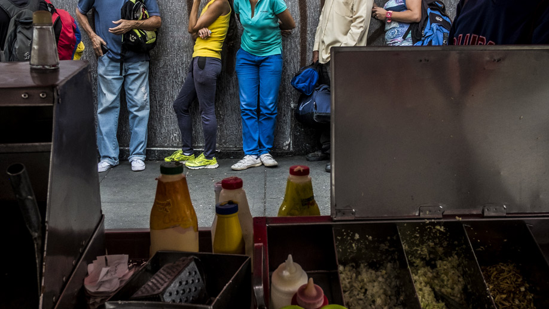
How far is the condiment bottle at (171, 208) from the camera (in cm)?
152.0
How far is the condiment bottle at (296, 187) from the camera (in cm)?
168.4
